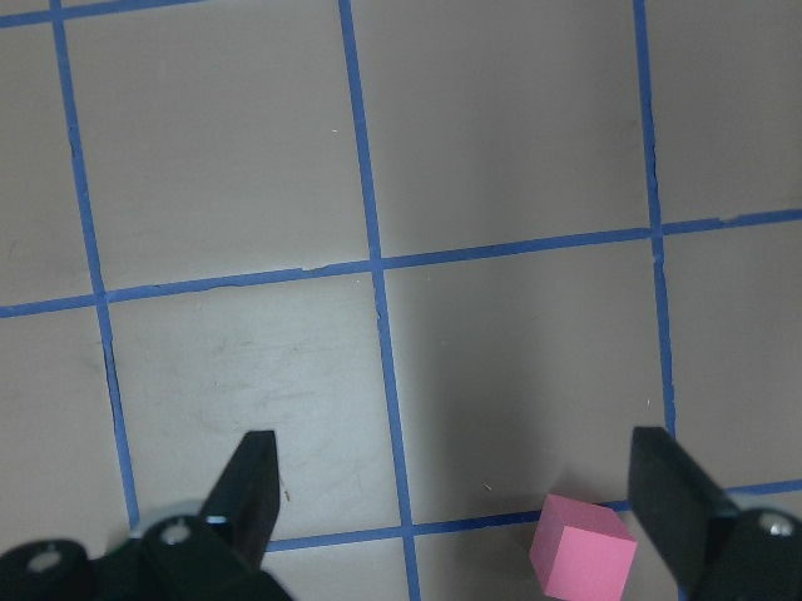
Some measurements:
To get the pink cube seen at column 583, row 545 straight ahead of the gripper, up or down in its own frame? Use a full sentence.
In the gripper's frame, the vertical direction toward the pink cube seen at column 583, row 545 is down.

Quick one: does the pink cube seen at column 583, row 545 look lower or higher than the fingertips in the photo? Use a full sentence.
The pink cube seen at column 583, row 545 is lower in the photo.

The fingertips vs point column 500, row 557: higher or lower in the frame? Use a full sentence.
In the frame, the fingertips appear higher than point column 500, row 557.

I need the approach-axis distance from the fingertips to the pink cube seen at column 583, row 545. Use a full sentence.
For the fingertips to be even with the pink cube seen at column 583, row 545, the arm must advance 25.9 cm.

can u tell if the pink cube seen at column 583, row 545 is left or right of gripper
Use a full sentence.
The lateral correction needed for the pink cube seen at column 583, row 545 is to the right.

